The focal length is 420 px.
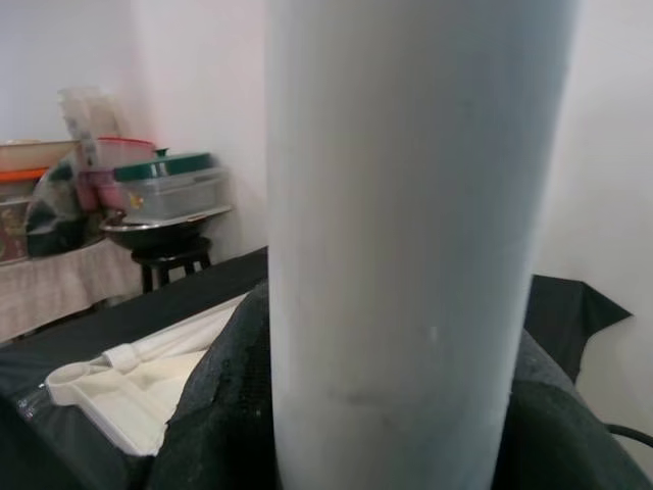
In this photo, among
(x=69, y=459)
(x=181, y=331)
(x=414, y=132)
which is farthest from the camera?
(x=181, y=331)

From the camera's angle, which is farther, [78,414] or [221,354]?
[78,414]

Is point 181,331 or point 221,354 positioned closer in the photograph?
point 221,354

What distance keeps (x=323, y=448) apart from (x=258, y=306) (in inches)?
1.09

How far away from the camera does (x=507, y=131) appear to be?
5.2 cm

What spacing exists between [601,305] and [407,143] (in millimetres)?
1036

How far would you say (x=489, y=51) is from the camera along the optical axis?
4.9cm

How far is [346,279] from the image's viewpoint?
55 mm

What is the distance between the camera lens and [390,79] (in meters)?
0.05

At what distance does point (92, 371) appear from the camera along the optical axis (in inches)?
25.09

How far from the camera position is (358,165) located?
51 mm

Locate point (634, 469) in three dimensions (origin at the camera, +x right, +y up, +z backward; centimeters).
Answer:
(4.2, -3.1, -5.8)

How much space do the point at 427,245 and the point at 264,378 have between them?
0.03 m

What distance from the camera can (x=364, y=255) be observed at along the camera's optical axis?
5.4 cm

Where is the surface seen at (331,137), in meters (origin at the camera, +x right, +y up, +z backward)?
(0.000, 0.013, -0.052)

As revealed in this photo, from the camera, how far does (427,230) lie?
0.05 metres

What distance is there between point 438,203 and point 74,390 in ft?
2.36

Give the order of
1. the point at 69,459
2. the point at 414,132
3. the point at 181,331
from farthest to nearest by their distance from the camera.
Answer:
the point at 181,331
the point at 69,459
the point at 414,132

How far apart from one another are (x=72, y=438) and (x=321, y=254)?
661 millimetres

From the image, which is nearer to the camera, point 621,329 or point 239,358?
point 239,358

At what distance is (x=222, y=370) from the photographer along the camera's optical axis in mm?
65

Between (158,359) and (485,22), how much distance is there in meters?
0.70

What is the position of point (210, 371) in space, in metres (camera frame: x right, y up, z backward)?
(-0.019, -0.020, -0.065)
